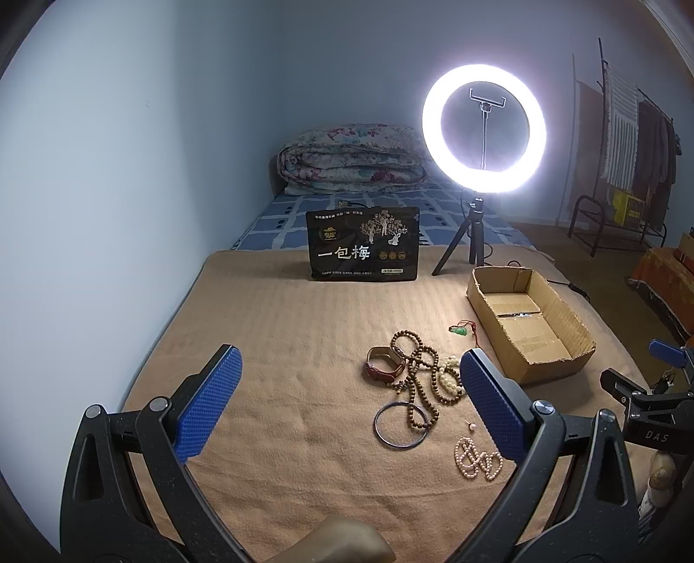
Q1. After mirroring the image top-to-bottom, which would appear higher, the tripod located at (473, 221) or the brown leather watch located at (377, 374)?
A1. the brown leather watch

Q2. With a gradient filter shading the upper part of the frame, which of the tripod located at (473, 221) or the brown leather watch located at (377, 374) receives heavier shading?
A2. the tripod

